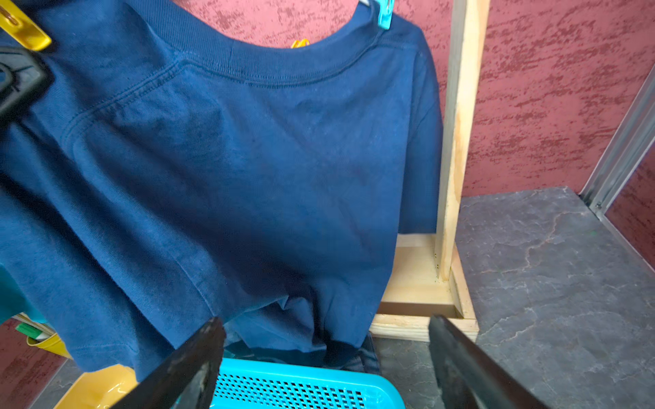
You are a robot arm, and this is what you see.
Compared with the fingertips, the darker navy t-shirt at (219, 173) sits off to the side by 0.119 metres left.
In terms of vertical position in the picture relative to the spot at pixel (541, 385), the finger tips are further up.
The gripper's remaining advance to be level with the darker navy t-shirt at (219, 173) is 0.179 metres.
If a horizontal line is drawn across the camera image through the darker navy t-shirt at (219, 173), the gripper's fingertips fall below it.
